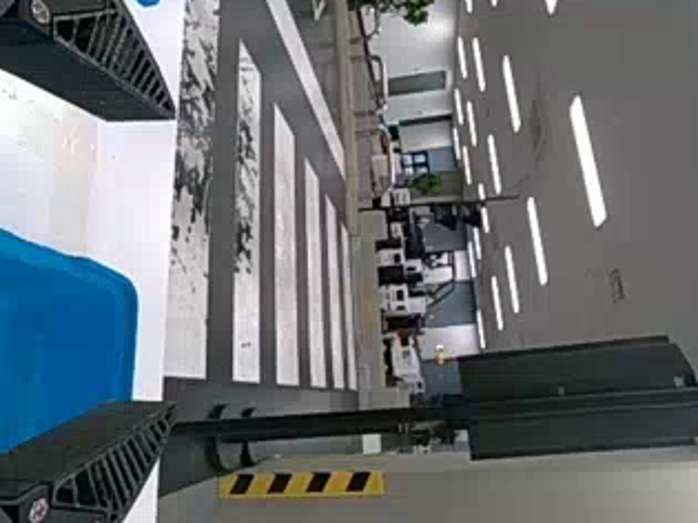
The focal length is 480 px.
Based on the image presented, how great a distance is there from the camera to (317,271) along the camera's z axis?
4977 millimetres

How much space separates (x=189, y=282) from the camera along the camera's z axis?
7.378 ft

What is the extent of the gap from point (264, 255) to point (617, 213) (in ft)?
9.24

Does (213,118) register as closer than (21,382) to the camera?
No

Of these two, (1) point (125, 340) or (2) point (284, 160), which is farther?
(2) point (284, 160)

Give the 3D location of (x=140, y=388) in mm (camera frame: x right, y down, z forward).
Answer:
(-239, 146, 552)

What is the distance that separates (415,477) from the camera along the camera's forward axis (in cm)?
216.8

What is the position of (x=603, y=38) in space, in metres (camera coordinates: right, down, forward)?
(2.104, -1.842, 3.909)

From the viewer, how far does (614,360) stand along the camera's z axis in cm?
157.2

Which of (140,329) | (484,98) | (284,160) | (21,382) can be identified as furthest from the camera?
(484,98)

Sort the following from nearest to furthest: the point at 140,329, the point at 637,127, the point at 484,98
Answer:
the point at 140,329 → the point at 637,127 → the point at 484,98

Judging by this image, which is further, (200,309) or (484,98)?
(484,98)

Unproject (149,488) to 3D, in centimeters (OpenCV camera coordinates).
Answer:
(-22.9, 26.1, 55.2)

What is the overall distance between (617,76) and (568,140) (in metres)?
1.18

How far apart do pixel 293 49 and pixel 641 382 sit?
4.45m

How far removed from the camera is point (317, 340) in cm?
460.7

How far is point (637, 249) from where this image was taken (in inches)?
139.46

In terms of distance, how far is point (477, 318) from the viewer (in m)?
8.10

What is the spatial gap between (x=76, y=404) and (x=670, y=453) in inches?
100.01

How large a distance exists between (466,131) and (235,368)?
6.53 m

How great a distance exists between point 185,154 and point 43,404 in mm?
2109

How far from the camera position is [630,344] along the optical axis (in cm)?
158.7

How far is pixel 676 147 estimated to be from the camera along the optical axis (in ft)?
9.61
